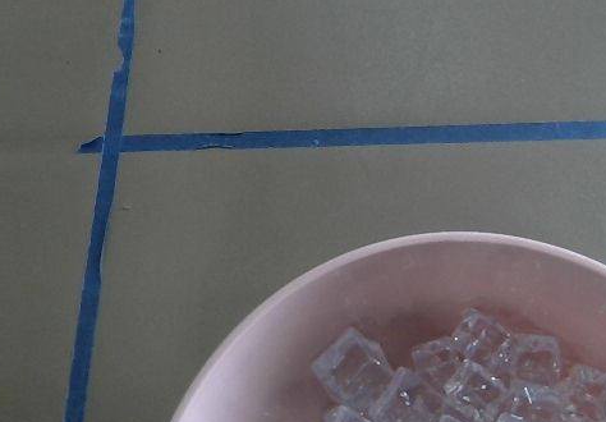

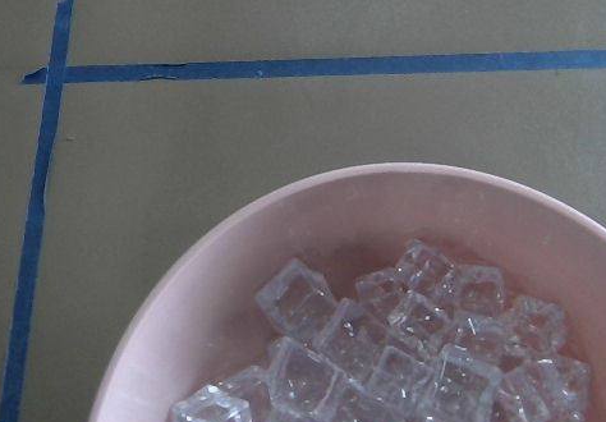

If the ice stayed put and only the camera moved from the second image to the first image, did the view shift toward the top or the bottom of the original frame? The top
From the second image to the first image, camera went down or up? Up
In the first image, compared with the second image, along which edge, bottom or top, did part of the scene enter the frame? Top
